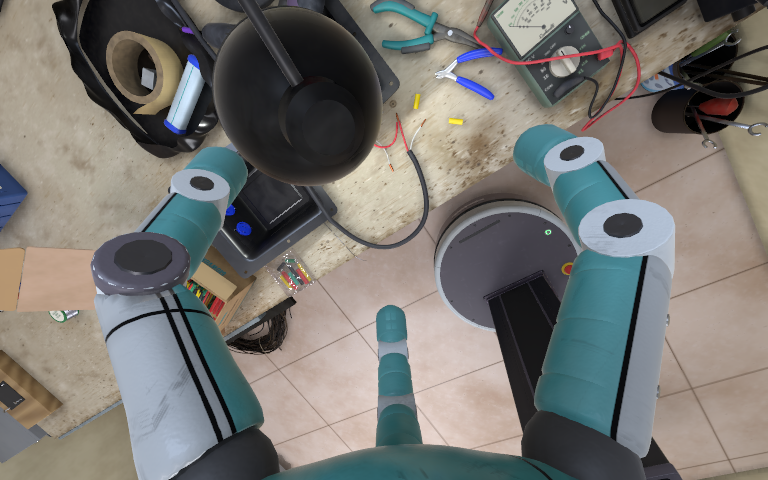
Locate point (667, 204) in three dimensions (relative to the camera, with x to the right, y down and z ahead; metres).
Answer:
(1.067, -0.134, 1.116)

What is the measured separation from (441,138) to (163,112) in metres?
0.54

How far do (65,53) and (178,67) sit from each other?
25.3 centimetres

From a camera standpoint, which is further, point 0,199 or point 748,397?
point 748,397

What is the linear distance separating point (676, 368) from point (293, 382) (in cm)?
195.6

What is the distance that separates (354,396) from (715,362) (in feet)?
5.70

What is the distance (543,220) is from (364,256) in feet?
2.54

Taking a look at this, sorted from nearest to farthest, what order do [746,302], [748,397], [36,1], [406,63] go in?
[406,63], [36,1], [746,302], [748,397]

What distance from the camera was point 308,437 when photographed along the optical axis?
1.97 meters

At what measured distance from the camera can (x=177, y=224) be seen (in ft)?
0.22

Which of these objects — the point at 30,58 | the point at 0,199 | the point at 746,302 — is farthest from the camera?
the point at 746,302

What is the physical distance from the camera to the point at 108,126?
60.9 centimetres

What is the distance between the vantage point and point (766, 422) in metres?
1.35

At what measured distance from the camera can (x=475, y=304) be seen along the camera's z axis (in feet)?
3.73

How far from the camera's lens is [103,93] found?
58.1cm

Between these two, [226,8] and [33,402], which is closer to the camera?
[226,8]

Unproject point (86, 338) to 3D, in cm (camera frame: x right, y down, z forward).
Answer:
(-87.0, 28.8, 86.8)

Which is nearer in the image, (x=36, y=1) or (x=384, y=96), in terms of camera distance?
(x=384, y=96)

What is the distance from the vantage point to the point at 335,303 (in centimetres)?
154.8

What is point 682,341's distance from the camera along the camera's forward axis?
4.237 ft

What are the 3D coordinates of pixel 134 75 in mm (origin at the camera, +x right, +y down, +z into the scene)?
(-464, -306, 551)

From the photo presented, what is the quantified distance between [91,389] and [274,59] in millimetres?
1284

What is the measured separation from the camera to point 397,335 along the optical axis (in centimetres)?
14.3
